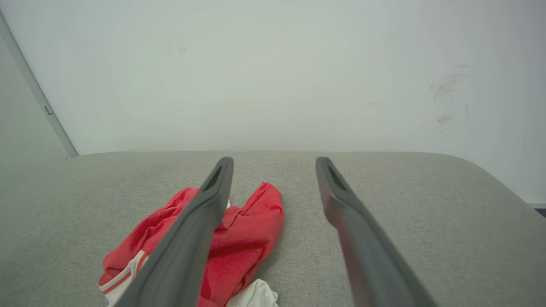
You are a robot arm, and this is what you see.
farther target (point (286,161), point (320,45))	Point (320,45).
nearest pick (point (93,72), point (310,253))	Point (310,253).
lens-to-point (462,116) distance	0.56 m.
